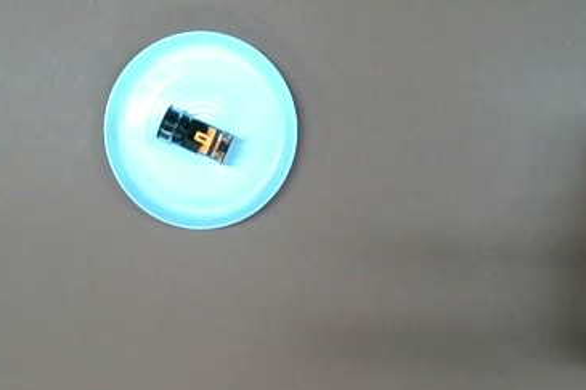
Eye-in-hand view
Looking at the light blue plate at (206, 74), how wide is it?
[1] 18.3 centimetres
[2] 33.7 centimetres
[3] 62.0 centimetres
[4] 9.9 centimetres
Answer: [1]
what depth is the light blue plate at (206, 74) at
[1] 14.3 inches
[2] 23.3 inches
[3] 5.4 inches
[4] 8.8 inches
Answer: [2]
